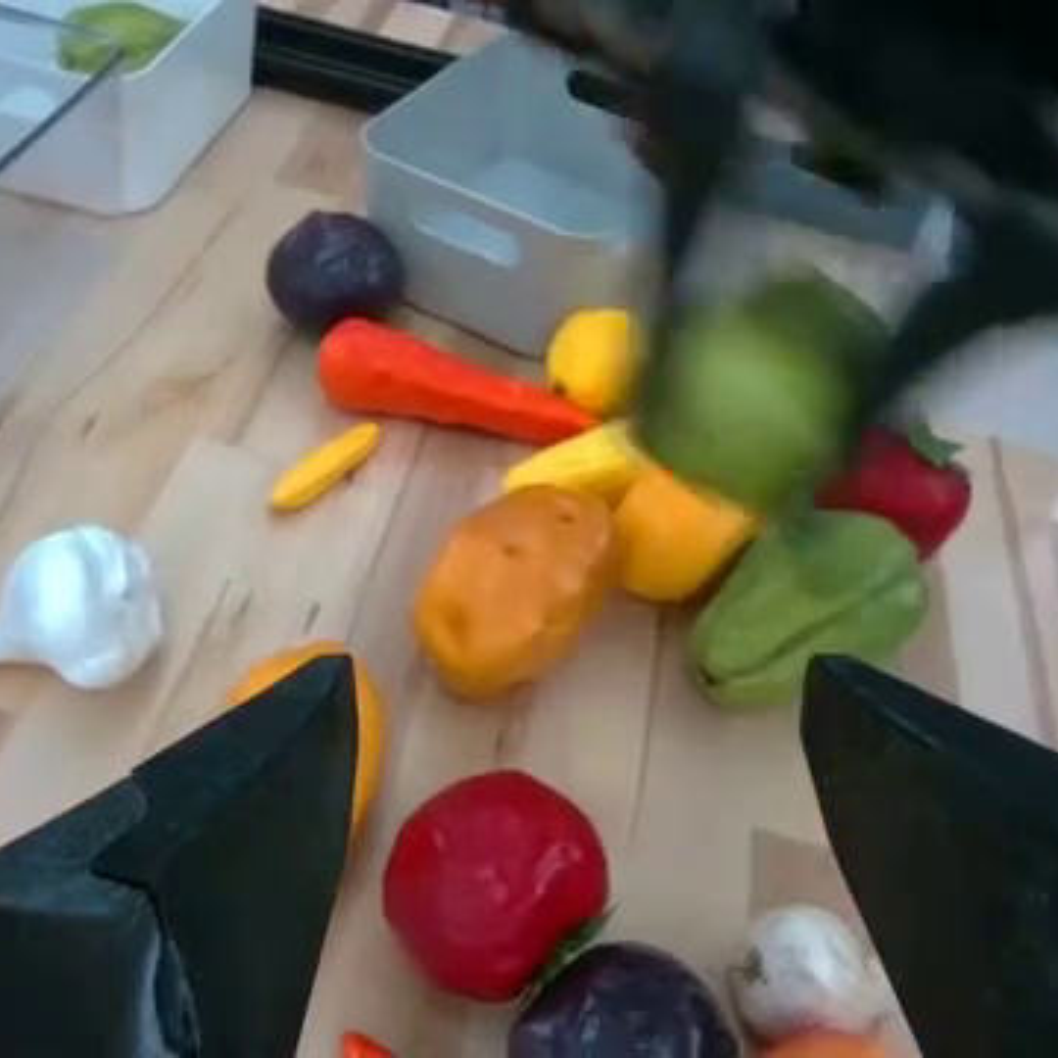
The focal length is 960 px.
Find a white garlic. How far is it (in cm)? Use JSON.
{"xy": [77, 621], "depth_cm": 30.9}
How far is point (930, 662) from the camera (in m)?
0.414
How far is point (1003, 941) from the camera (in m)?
0.071
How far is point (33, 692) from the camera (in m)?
0.340
